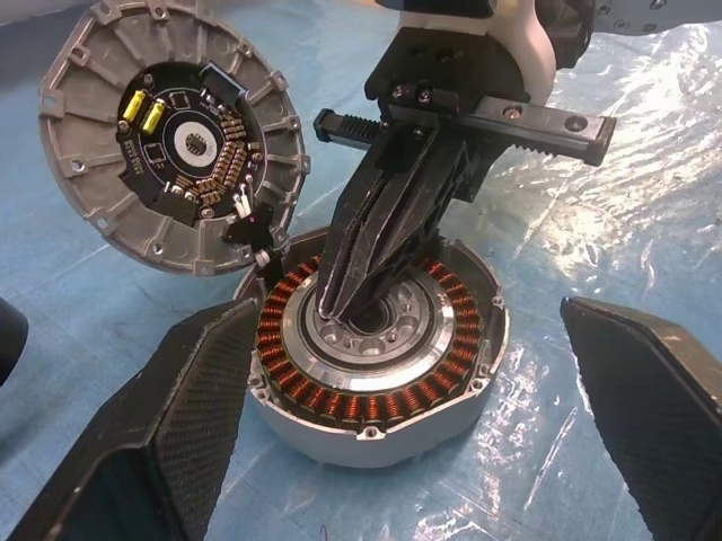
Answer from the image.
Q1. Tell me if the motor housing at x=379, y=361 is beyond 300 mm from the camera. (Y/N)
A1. N

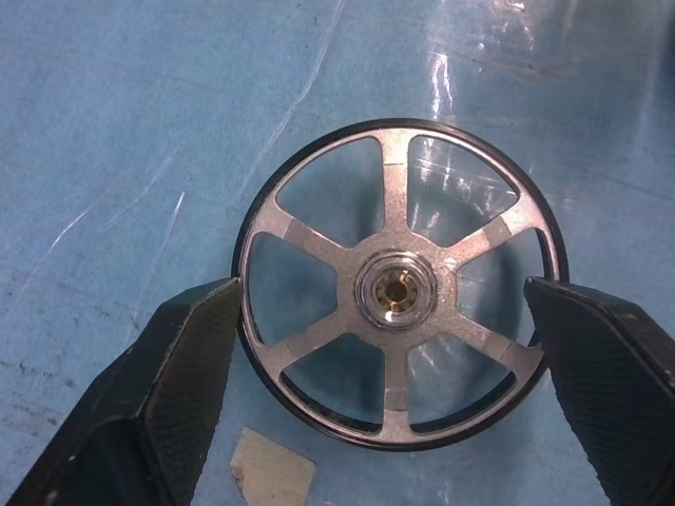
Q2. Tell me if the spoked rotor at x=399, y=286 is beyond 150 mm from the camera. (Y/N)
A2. N

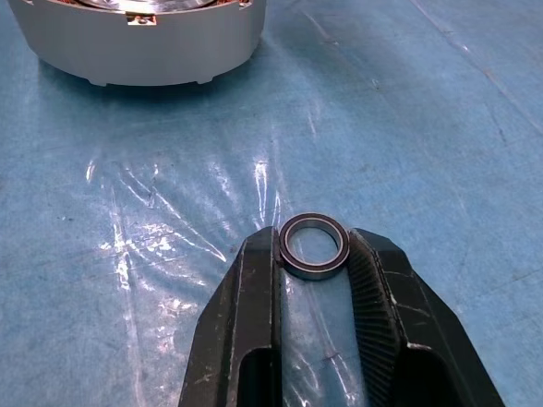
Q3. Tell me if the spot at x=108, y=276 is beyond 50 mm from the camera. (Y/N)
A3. Y

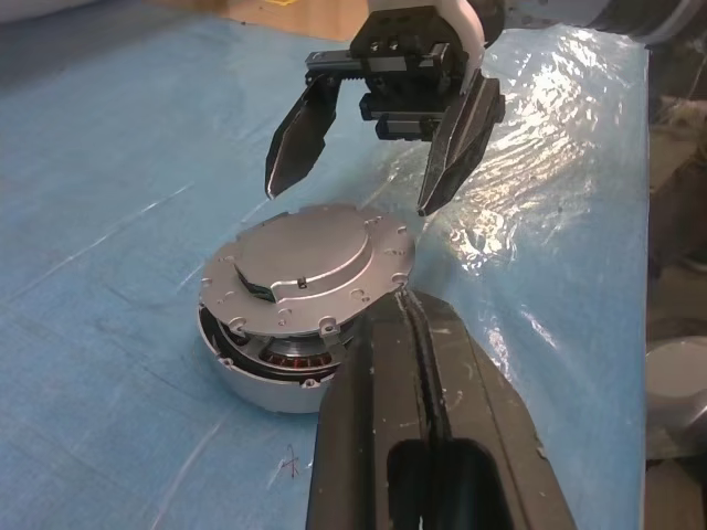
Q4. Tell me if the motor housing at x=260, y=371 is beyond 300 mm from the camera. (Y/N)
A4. N

